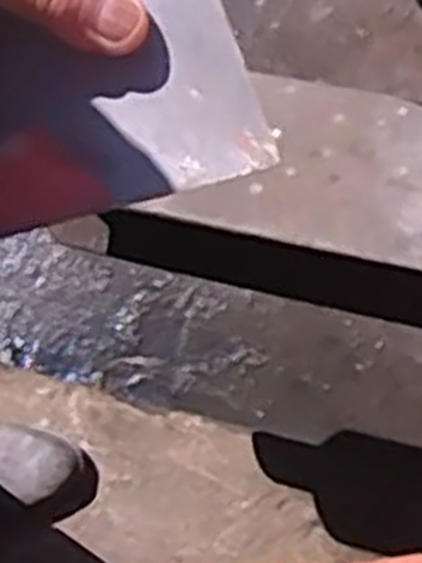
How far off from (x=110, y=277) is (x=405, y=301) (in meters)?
0.577

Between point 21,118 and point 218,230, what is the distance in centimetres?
40.0

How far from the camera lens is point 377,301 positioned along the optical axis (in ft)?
2.599

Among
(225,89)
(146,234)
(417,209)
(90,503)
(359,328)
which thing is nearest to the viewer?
(225,89)

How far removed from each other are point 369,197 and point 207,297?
54.2 cm

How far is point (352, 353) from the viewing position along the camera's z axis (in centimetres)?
121.2

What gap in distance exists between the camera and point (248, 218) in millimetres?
737

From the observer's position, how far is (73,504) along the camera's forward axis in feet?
3.634

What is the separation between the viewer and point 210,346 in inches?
48.20

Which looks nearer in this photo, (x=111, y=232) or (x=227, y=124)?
(x=227, y=124)

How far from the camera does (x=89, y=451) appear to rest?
43.82 inches

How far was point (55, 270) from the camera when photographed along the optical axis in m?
1.287

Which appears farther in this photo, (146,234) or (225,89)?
(146,234)

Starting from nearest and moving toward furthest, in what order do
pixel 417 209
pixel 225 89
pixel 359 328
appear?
pixel 225 89, pixel 417 209, pixel 359 328

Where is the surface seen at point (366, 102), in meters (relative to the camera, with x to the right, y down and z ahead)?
(0.113, -0.131, 0.752)

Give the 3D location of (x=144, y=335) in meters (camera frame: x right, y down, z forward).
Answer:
(-0.081, 0.066, 1.250)

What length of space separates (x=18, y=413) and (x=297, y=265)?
49.5cm

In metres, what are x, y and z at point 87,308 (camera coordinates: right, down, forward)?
(-0.152, 0.034, 1.267)

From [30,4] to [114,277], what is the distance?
0.971 metres

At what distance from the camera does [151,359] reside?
123.4cm

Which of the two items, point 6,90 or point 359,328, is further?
point 359,328

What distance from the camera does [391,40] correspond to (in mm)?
1321

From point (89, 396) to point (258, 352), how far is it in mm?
208
